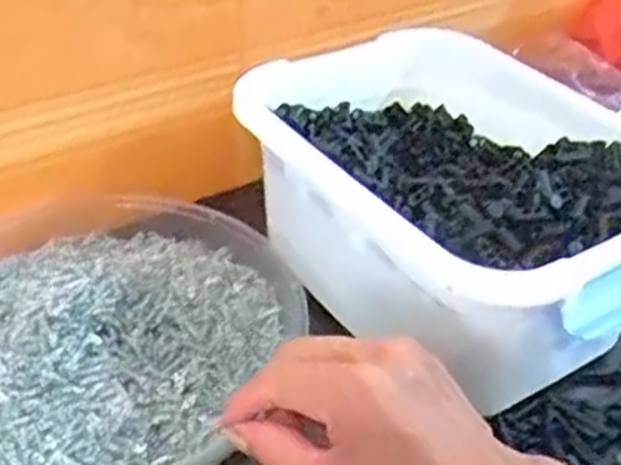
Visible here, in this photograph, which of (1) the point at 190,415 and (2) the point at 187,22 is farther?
(2) the point at 187,22

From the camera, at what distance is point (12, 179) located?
0.574 metres

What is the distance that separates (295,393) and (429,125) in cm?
30.5

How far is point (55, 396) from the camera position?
442 millimetres

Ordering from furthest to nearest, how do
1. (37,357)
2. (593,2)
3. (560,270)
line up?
(593,2), (37,357), (560,270)

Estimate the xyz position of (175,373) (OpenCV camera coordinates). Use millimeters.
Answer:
(-76, 79, 470)

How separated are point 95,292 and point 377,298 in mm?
161

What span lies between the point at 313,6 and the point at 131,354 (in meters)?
0.338

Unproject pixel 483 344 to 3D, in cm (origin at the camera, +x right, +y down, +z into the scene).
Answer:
(8.9, 5.7, 43.2)

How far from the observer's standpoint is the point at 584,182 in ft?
1.623

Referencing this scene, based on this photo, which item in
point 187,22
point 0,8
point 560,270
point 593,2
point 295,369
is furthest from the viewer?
point 593,2

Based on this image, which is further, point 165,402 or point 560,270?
point 165,402

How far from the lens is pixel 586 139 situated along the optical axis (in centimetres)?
52.0

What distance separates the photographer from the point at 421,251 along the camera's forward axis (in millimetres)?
412

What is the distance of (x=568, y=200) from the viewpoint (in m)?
0.487

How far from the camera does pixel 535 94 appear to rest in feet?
1.792

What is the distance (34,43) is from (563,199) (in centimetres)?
34.0

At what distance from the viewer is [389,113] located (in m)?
0.603

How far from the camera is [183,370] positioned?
47.3cm

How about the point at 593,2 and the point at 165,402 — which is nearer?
the point at 165,402

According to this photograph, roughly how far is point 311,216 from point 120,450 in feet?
0.555

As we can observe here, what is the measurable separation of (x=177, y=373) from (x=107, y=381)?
39 millimetres

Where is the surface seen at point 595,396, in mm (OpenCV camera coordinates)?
(165, 95, 490)
